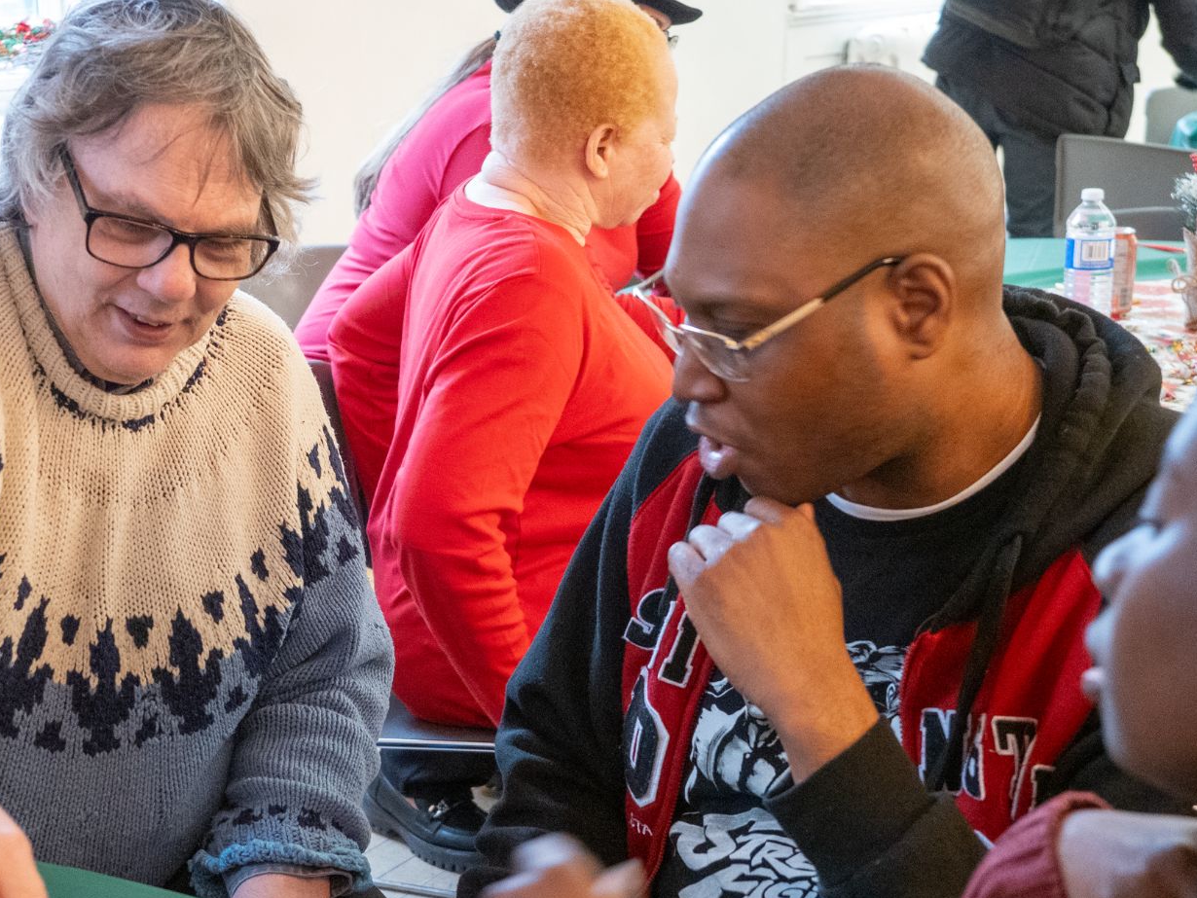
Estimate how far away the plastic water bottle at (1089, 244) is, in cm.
290.6
